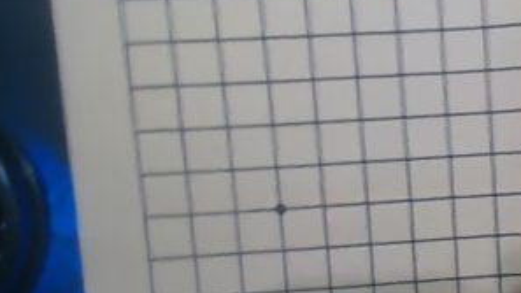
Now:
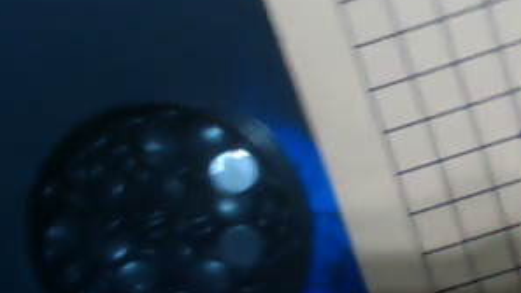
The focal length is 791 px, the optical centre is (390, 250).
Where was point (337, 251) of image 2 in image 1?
[66, 278]
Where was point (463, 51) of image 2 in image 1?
[239, 119]
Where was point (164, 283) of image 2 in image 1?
out of view
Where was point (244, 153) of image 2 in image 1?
out of view
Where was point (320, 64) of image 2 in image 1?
[92, 93]
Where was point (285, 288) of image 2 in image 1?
out of view
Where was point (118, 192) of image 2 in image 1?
out of view
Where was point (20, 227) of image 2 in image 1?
out of view
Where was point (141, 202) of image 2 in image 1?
out of view
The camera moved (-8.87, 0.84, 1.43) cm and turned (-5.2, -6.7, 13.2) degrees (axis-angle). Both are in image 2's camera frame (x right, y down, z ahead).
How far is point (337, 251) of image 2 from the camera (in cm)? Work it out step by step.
Match in image 1: (66, 278)
Lens distortion: small
With the camera's turn undone = (66, 278) rotated by (5.2, 6.7, -13.2) degrees = (176, 267)
Shift in x = 176 - 337 = -161 px
Pixels from centre = 176 - 390 = -214 px
Depth = (focal length × move right - pixels from centre × move ahead) / shift = (791 × (-8.87) - (-214) × 1.43) / (-161) = (-7016.17 - (-306.02)) / (-161) = -6710.15 / (-161) = 41.7 cm
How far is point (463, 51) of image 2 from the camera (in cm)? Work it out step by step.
Match in image 1: (239, 119)
Lens distortion: small
With the camera's turn undone = (239, 119) rotated by (5.2, 6.7, -13.2) degrees = (297, 75)
Shift in x = 297 - 463 = -166 px
Pixels from centre = 297 - 390 = -93 px
Depth = (focal length × move right - pixels from centre × move ahead) / shift = (791 × (-8.87) - (-93) × 1.43) / (-166) = (-7016.17 - (-132.99)) / (-166) = -6883.18 / (-166) = 41.5 cm
